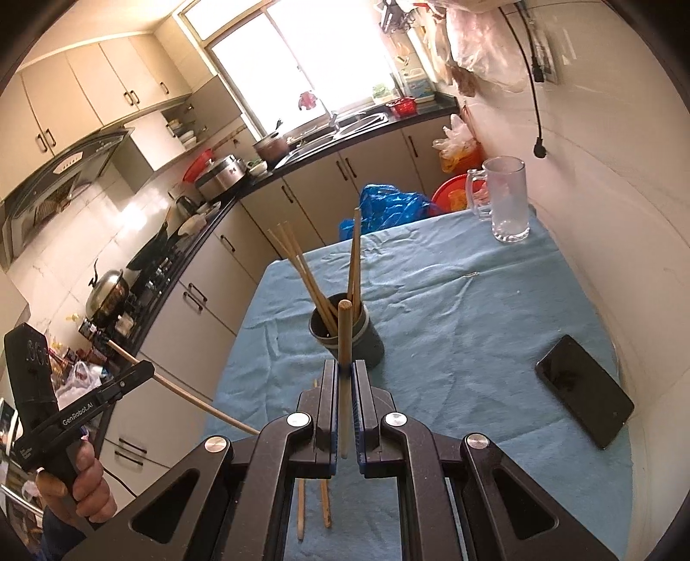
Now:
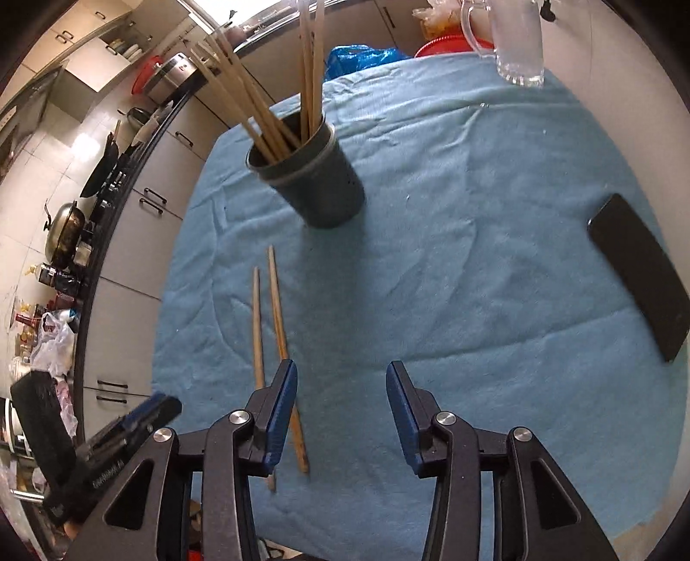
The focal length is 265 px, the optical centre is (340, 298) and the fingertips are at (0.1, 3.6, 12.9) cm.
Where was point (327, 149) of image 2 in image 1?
[363, 328]
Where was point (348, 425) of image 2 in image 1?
[362, 497]
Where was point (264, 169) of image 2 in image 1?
[321, 338]
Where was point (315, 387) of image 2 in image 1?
[341, 474]
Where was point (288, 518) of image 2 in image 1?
[310, 558]
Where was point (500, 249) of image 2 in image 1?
[468, 392]
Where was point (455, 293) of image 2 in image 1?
[435, 420]
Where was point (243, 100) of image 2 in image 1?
[305, 283]
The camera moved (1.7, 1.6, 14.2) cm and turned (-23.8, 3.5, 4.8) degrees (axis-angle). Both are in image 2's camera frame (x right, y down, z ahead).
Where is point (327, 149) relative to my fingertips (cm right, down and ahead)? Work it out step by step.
Same point in image 1: (363, 328)
Lens distortion: too large to triangulate
Depth by eye ~ 18.9 cm
Right of the camera ~ -1.0 cm
Down from the camera ~ -12.0 cm
From the fingertips = (right, down, depth) - fingertips = (-1.0, -12.0, 18.9) - (0.1, 3.6, 12.9) = (-1.1, -15.6, 6.0) cm
Between the fingers? no
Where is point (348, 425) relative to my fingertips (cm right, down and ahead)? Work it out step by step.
Same point in image 1: (362, 497)
Lens distortion: too large to triangulate
Depth by eye ~ 20.1 cm
Right of the camera ~ 0.7 cm
Down from the camera ~ 10.5 cm
From the fingertips = (right, down, depth) - fingertips = (0.7, 10.5, 20.1) - (0.1, 3.6, 12.9) = (0.6, 6.9, 7.2) cm
Between the fingers? no
